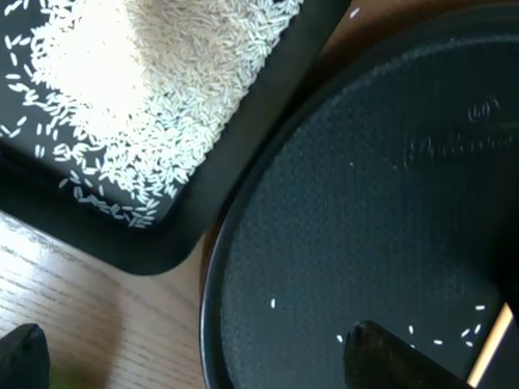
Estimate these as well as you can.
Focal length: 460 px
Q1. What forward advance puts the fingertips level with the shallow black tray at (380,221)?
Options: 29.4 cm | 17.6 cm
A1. 17.6 cm

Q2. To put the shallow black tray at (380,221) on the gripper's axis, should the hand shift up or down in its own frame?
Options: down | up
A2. down

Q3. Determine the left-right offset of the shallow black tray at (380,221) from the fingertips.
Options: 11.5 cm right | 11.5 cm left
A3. 11.5 cm right

